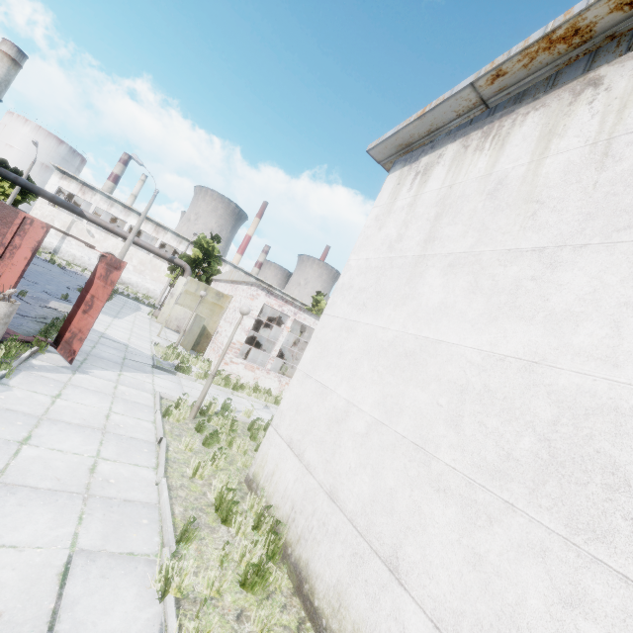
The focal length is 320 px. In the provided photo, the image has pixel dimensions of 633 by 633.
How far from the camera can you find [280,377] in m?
17.5

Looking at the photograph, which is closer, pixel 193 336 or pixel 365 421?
pixel 365 421

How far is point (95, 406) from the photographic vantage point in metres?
6.88

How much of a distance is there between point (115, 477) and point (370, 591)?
406cm

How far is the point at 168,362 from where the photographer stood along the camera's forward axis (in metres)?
13.6

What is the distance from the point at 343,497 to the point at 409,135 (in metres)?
6.94

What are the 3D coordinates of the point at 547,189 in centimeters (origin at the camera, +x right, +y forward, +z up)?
(288, 395, 159)

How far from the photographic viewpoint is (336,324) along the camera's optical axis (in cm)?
645

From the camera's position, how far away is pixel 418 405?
4.09 m

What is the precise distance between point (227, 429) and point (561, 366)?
7.84 meters

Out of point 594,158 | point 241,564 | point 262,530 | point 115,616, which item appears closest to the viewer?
point 115,616

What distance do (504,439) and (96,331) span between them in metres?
14.9

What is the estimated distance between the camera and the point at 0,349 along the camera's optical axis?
22.8 feet

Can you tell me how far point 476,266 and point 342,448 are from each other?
10.7 feet

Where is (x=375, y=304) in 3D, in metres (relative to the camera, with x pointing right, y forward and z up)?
(1.07, 5.73, 0.22)

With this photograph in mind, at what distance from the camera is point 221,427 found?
796 cm

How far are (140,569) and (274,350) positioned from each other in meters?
13.6

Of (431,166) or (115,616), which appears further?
(431,166)

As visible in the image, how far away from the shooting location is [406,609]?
10.4ft

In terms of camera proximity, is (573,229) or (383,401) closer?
(573,229)

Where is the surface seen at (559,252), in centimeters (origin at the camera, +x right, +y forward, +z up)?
(268, 350, 71)

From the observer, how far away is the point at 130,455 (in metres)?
5.71

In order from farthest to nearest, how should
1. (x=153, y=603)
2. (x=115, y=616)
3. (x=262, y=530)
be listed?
1. (x=262, y=530)
2. (x=153, y=603)
3. (x=115, y=616)
